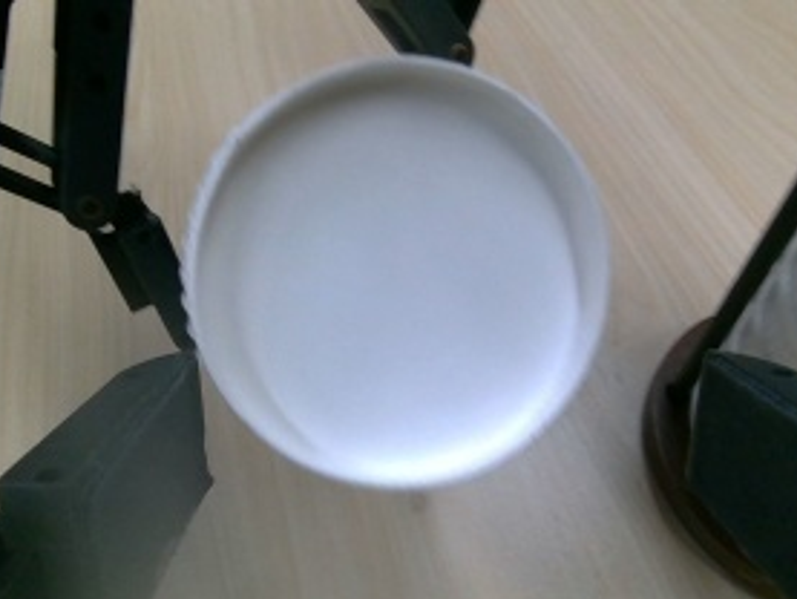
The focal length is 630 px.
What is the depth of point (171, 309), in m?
0.140
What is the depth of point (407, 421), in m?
0.093
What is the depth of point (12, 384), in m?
0.236
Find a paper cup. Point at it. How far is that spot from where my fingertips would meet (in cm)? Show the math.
Where the fingertips would meet: pixel (439, 381), depth ≈ 11.2 cm
Paper cup: pixel (398, 240), depth ≈ 9.2 cm
Forward = object depth − fingertip depth = 9.2 − 11.2 = -2.0 cm
Right of the fingertips ≈ -0.8 cm
Down from the fingertips ≈ -2.2 cm
Total distance = √(forward² + right² + down²) = √((-2.0)² + (-0.8)² + (-2.2)²) = 3.1 cm
